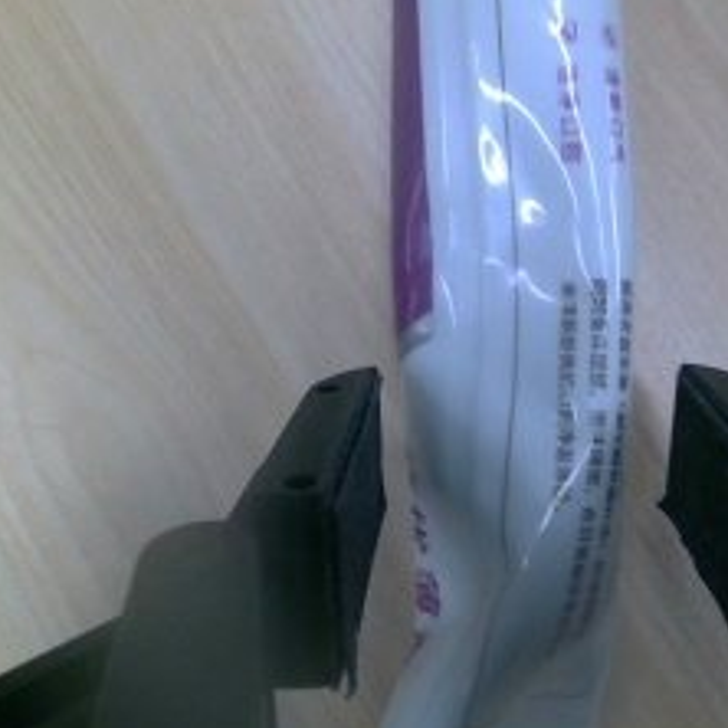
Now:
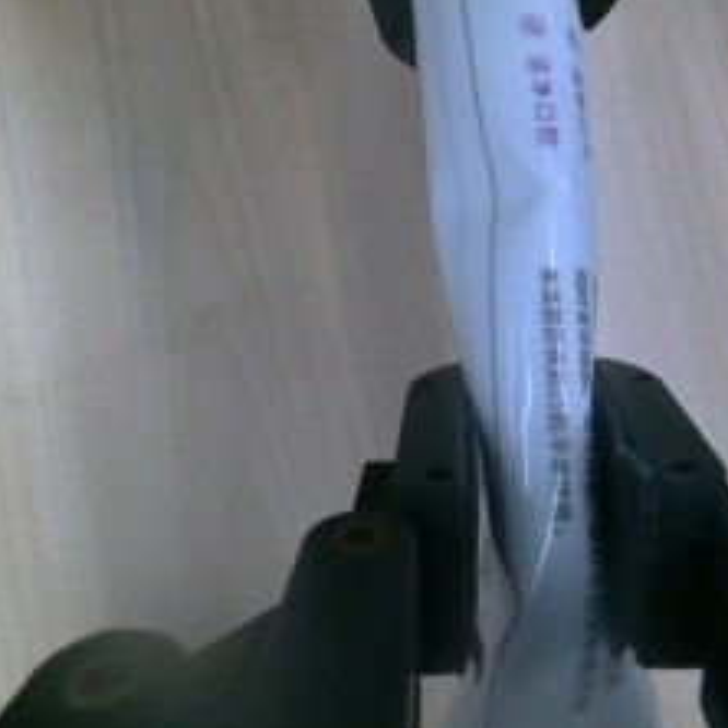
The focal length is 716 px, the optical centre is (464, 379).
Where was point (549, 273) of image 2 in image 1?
moved
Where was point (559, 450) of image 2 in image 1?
moved
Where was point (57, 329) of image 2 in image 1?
out of view
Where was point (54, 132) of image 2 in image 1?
out of view
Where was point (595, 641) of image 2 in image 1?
moved
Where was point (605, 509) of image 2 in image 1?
on the gripper
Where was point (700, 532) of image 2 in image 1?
on the gripper
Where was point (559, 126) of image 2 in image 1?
moved
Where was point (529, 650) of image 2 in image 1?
moved
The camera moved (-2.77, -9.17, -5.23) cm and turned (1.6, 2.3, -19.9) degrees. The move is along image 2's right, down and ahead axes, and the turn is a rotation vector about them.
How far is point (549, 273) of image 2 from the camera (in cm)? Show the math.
In image 1: it moved, so can't triangulate
Estimated depth: about 7.9 cm
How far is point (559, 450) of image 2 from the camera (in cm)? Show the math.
In image 1: it moved, so can't triangulate
Estimated depth: about 8.1 cm
